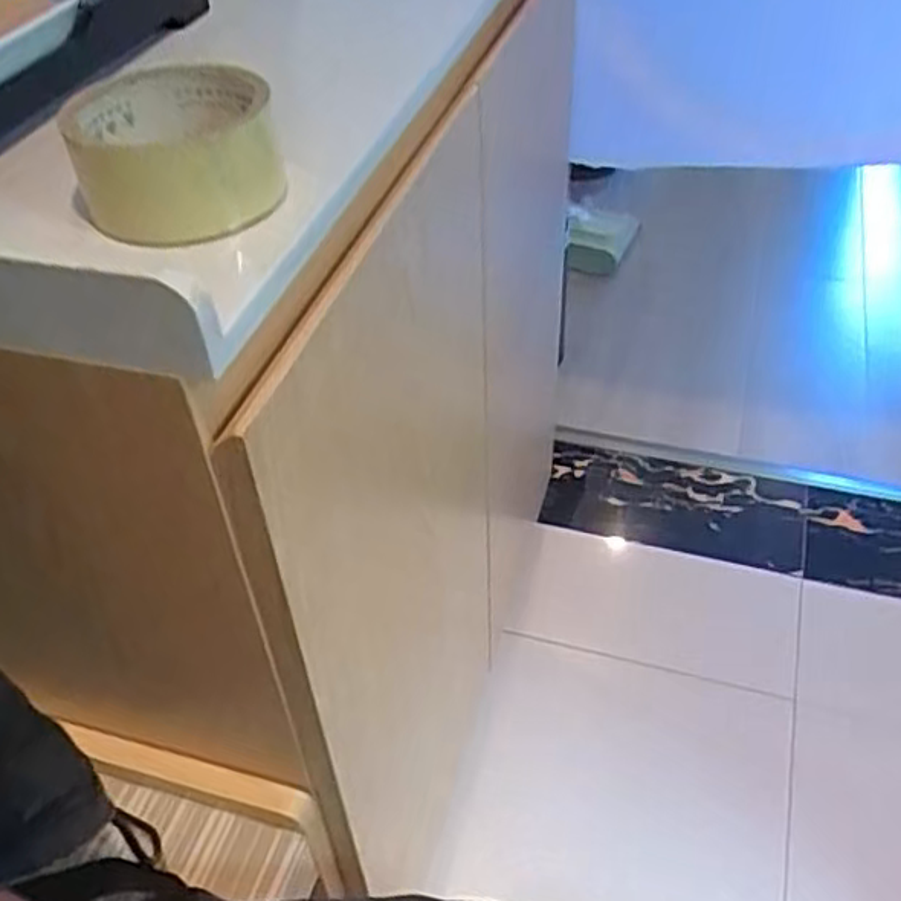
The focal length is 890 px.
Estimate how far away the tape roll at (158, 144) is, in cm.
37.4
